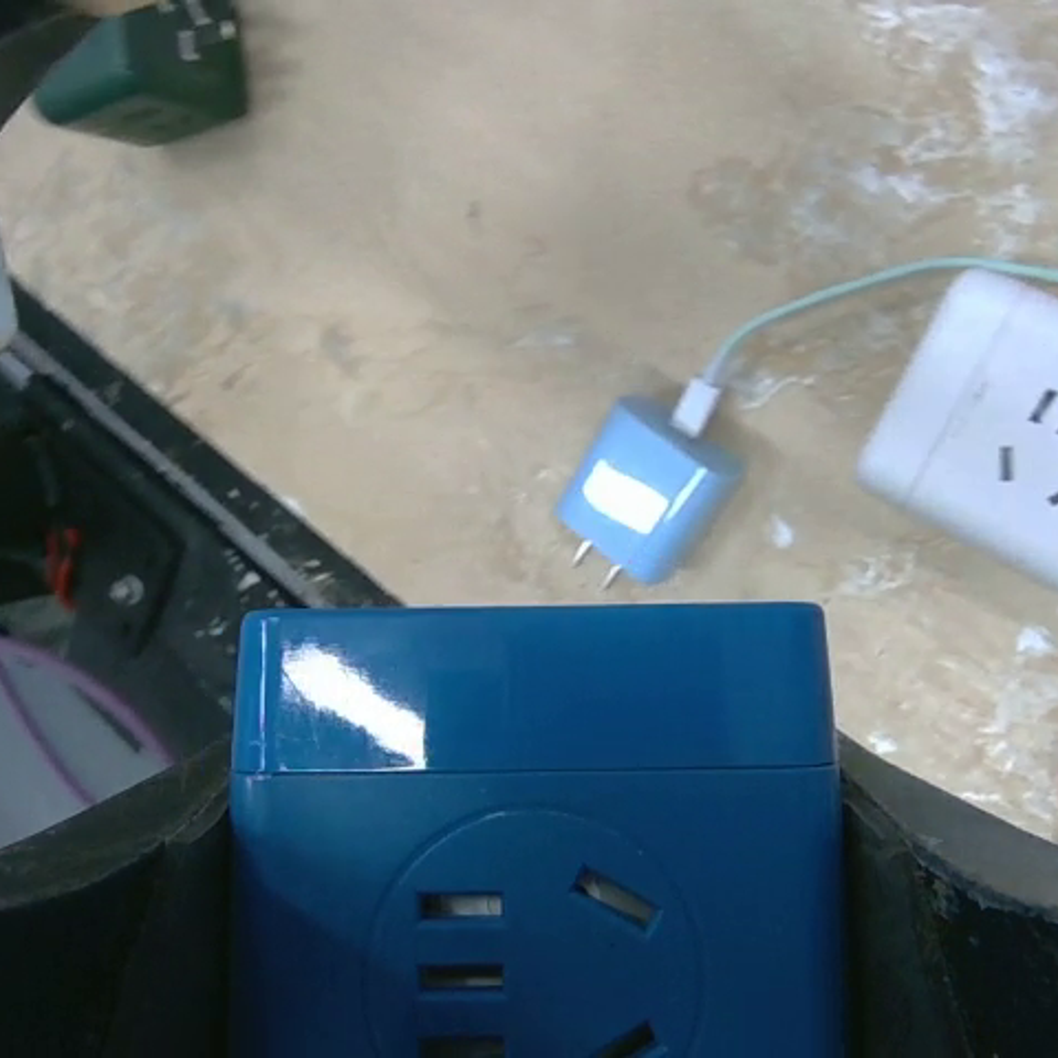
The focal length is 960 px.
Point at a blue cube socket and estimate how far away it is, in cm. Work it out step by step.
Location: (653, 483)
Endpoints: (600, 554), (684, 435)
Size in the image = √((684 − 600)² + (554 − 435)²) = 146 px
Physical size ≈ 4.4 cm
Depth = focal length × physical size / size in the image = 960 × 4.4 / 146 = 28.9 cm
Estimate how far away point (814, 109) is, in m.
0.271
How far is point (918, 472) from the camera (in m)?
0.218
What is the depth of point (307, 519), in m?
0.389
